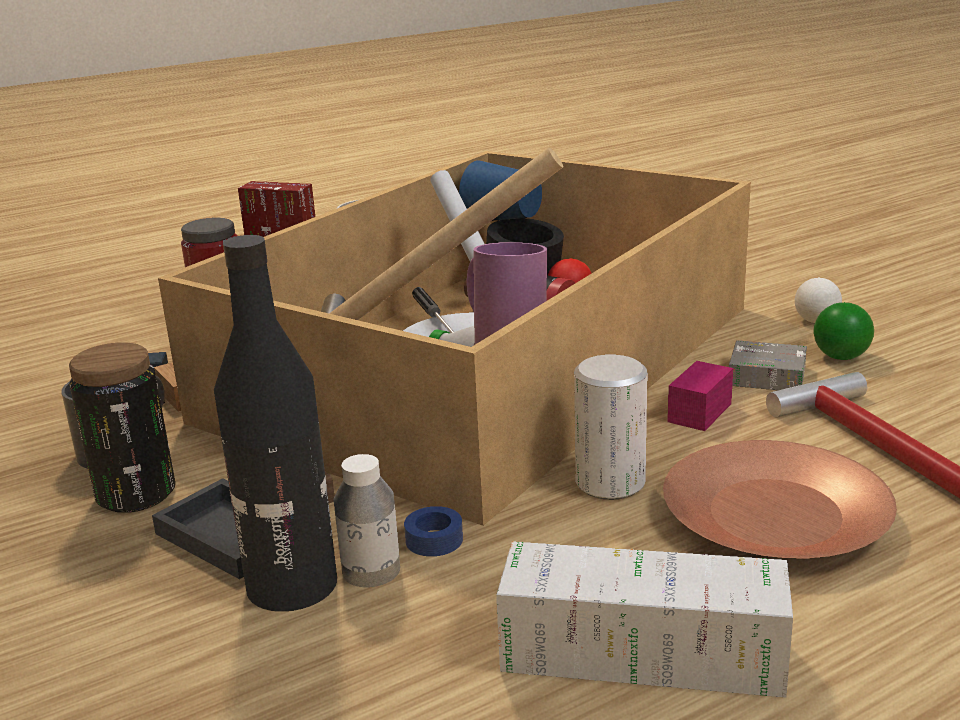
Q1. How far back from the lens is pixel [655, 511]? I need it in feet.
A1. Around 3.3ft.

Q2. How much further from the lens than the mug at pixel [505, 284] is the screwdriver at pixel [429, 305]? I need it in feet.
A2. Around 1.1ft.

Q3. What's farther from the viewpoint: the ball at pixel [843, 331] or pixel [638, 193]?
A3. Pixel [638, 193].

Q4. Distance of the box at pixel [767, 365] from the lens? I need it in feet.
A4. Around 4.0ft.

